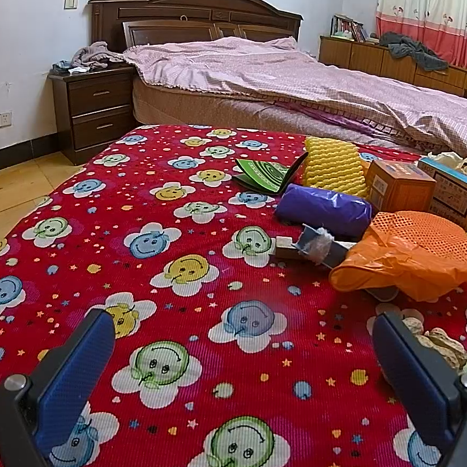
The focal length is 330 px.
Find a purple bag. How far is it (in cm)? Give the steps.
Pixel: (325, 209)
Edge pixels: (280, 199), (369, 222)
Span in pixels = √((369 − 280)² + (222 − 199)²) = 92 px
Physical span ≈ 7.2 cm
Distance from the camera = focal length × physical span / span in pixels = 330 × 7.2 / 92 = 25.8 cm
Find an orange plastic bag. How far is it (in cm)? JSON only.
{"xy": [405, 263], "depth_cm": 16.9}
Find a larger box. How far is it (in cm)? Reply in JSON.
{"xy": [458, 193], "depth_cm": 26.1}
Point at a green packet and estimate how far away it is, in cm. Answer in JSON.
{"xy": [266, 174], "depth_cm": 32.3}
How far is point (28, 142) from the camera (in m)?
1.66
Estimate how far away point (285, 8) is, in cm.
271.6
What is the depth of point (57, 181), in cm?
150.1
